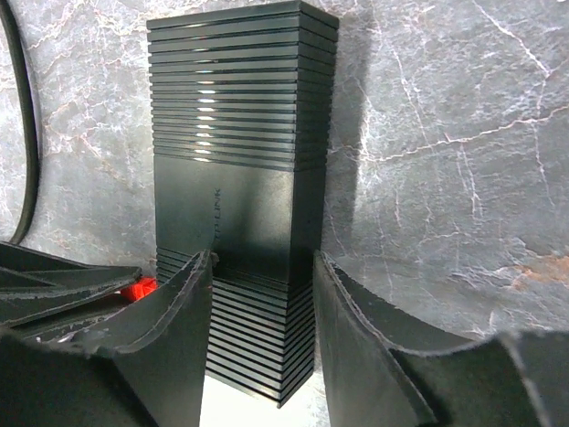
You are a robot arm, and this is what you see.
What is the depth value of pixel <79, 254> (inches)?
Approximately 9.5 inches.

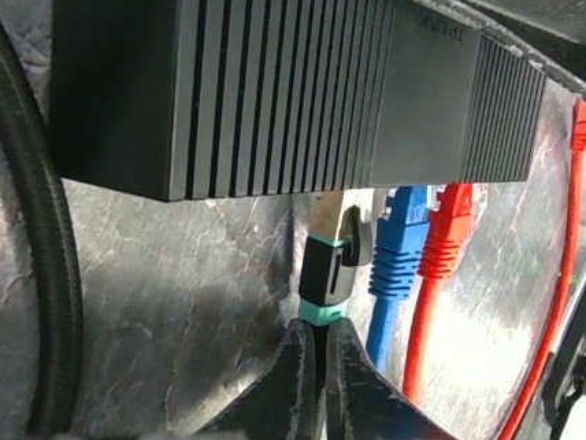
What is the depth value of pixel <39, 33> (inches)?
Approximately 3.5 inches.

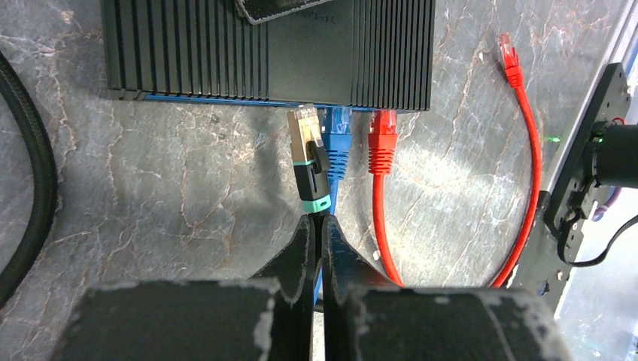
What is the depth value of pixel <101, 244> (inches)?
Approximately 4.7 inches.

